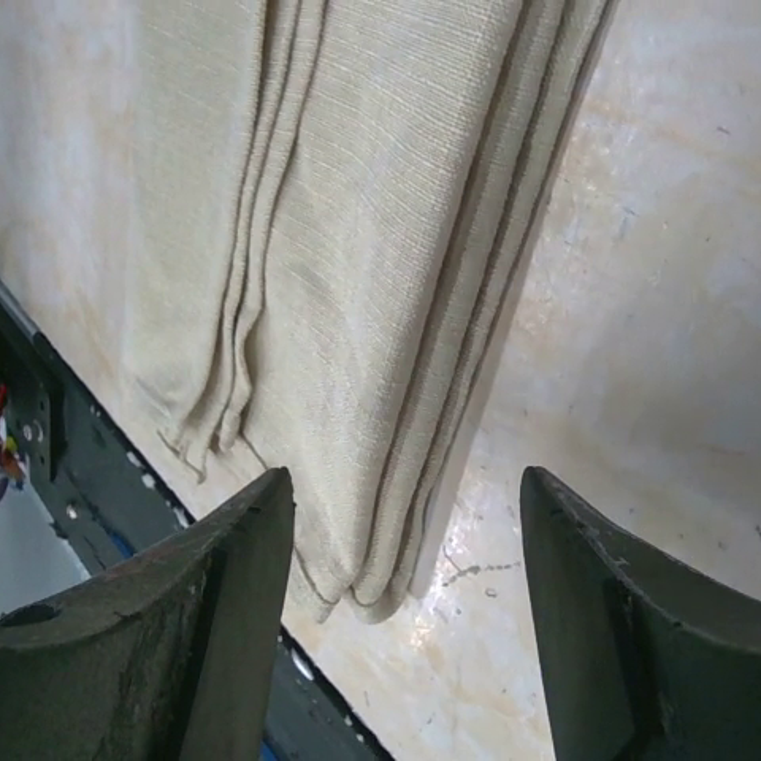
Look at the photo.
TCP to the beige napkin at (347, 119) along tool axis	0.099 m.
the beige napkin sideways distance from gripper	0.017 m left.
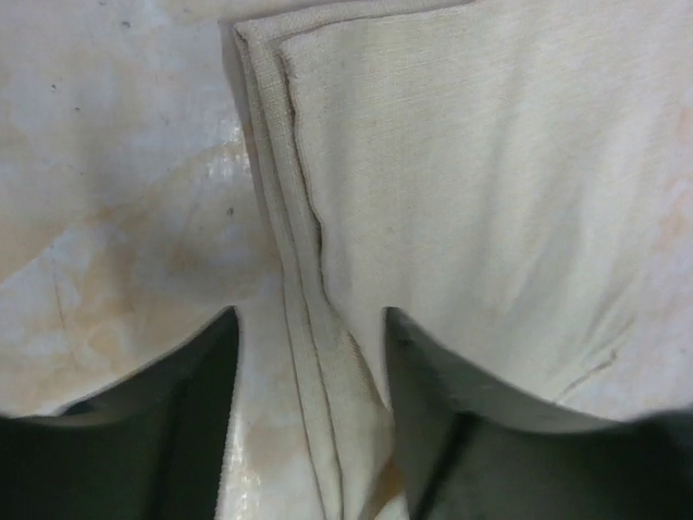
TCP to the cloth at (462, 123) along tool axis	0.078 m.
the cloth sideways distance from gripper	0.059 m right.
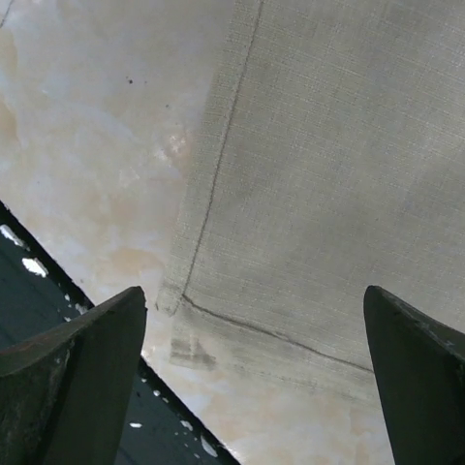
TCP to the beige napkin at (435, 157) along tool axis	0.046 m.
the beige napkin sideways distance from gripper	0.070 m right.
